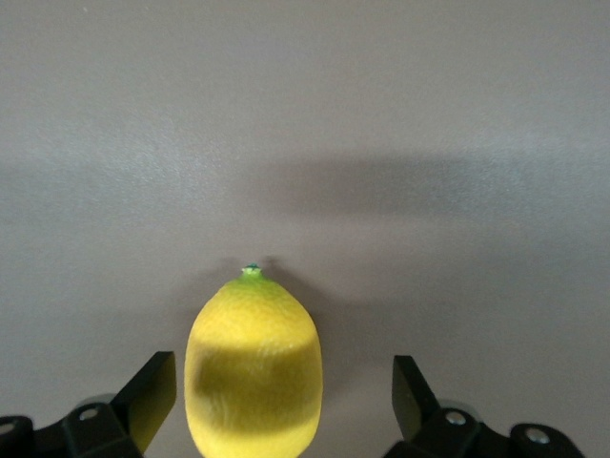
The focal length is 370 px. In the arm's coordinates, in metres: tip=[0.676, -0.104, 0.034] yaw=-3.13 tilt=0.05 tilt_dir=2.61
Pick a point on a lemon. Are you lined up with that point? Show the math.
Lemon: pixel (253, 364)
Going straight down, the gripper lands at: (284, 372)
Error right in the picture ≈ -0.012 m
Error up in the picture ≈ 0.013 m
Picture right, in the arm's axes = (cos(yaw), sin(yaw)) = (cos(-3.13), sin(-3.13)) = (-1.000, -0.012)
Picture up, in the arm's axes = (-sin(yaw), cos(yaw)) = (0.012, -1.000)
Move = error right × picture right + error up × picture up = -0.012 × (-1.000, -0.012) + 0.013 × (0.012, -1.000) = (0.012, -0.013) m
New position = tip + move = (0.676, -0.104) + (0.012, -0.013) = (0.688, -0.117) m
Distance to move = √(0.012² + (-0.013)²) = 0.018 m
Lined up (within 0.02 m)? 0.018 < 0.02, so yes
